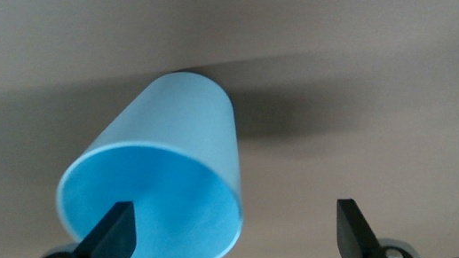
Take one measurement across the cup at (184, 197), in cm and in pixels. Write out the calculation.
True span ≈ 7.5 cm
Edges: (108, 125), (233, 244)
Span in the image = √((233 − 108)² + (244 − 125)²) = 173 px
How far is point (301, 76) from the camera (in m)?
0.206
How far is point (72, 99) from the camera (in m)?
0.213
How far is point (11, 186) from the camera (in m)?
0.246
